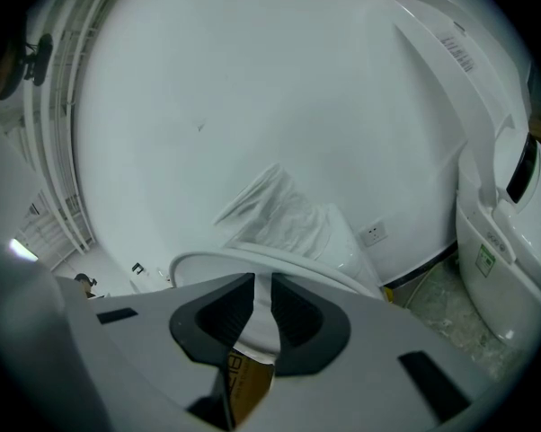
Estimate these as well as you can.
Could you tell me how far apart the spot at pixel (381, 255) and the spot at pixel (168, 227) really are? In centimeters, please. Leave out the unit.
94.0
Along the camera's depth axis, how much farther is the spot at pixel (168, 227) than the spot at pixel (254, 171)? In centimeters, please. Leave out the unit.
21.9
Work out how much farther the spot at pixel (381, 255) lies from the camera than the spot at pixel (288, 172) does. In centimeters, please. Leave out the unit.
7.6
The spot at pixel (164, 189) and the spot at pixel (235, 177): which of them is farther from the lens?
spot at pixel (164, 189)
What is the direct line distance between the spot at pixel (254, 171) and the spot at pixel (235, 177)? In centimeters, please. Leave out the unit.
6.5
